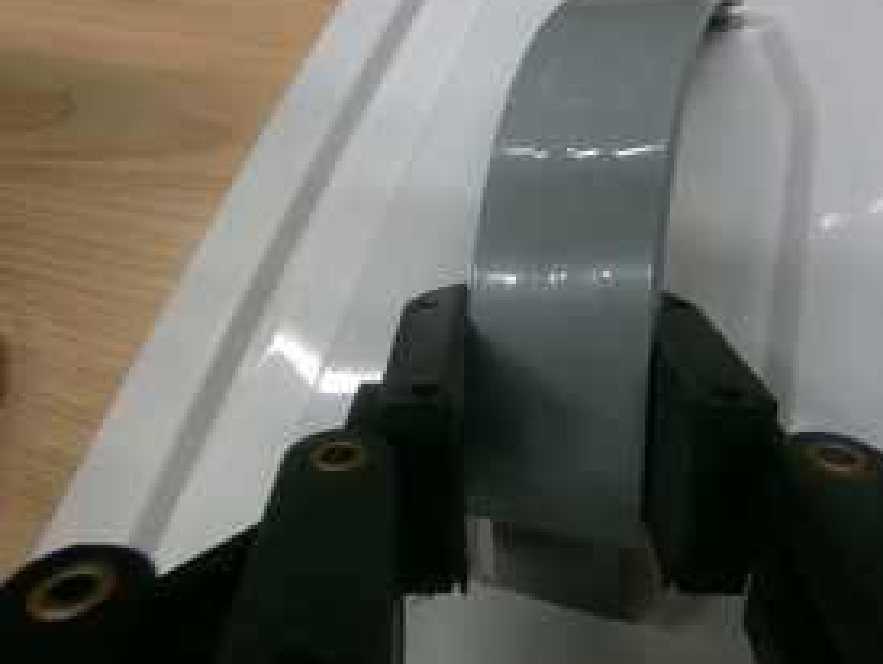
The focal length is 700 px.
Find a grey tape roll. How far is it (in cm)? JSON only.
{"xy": [584, 153], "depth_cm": 9.2}
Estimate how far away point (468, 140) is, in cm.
16.1
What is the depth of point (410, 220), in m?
0.152
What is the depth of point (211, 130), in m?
0.174
